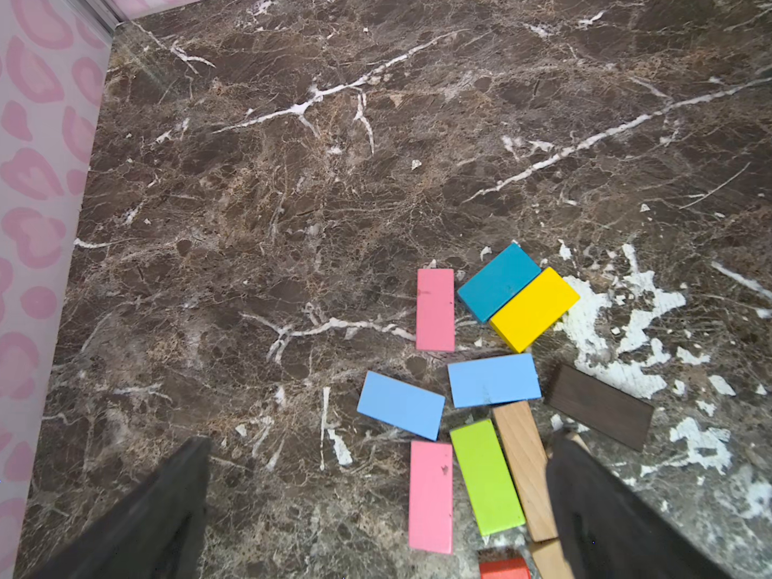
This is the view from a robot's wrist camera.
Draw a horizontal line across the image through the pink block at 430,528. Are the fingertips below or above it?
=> Above
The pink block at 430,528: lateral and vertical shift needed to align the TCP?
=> Right by 3.4 cm, then down by 17.0 cm
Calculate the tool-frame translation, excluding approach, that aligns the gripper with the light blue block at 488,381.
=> Right by 7.9 cm, then down by 10.6 cm
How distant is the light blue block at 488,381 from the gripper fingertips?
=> 18.5 cm
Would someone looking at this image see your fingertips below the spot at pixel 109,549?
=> No
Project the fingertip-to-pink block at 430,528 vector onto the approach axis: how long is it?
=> 7.4 cm
